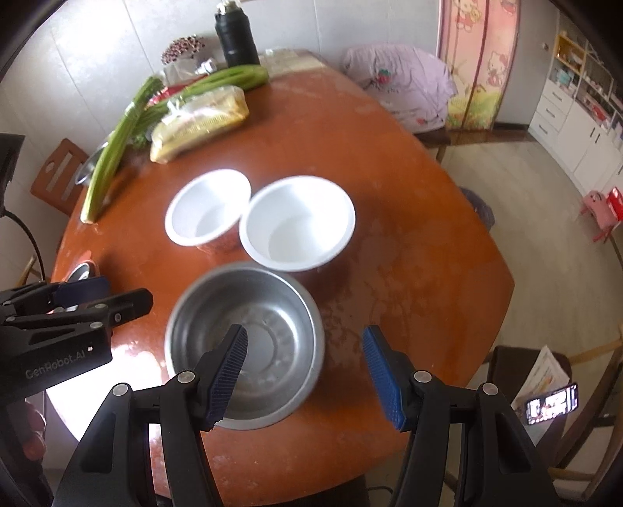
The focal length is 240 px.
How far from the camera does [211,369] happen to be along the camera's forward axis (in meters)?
0.080

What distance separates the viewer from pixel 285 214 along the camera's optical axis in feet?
0.879

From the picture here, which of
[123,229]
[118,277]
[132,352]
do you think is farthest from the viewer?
[123,229]

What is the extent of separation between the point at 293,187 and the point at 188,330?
0.179 metres

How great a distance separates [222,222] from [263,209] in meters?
0.078

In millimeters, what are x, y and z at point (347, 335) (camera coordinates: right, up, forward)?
(38, -64, 217)

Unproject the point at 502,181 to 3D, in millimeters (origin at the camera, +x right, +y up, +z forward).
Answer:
(1388, 611, 1216)

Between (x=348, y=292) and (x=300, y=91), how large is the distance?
501mm

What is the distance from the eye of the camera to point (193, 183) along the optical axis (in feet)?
0.872

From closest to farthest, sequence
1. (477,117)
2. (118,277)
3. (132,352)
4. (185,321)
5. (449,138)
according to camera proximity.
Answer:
1. (185,321)
2. (132,352)
3. (118,277)
4. (449,138)
5. (477,117)

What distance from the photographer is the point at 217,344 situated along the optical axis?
0.225 meters

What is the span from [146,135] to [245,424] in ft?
2.104

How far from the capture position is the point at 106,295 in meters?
0.152

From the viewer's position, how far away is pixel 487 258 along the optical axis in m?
0.229

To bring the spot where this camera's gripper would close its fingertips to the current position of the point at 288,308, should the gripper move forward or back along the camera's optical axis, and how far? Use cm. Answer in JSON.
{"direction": "forward", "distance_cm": 9.0}

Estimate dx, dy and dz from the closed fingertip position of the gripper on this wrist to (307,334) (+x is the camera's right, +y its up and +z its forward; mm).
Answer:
(-1, -20, 68)

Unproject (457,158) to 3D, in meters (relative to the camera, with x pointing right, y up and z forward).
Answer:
(1.070, 0.774, 1.343)

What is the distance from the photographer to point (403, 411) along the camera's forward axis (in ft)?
0.210

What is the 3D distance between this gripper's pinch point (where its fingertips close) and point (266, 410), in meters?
0.094

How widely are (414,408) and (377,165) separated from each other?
0.320m

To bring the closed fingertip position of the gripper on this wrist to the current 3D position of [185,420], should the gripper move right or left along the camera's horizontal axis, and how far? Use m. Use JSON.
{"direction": "left", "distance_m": 0.037}

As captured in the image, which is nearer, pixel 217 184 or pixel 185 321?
pixel 185 321

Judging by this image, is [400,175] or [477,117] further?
[477,117]

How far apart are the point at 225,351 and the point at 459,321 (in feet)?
0.726

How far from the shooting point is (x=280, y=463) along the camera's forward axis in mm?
167

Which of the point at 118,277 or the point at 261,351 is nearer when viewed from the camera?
the point at 261,351

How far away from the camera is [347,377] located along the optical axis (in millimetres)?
200
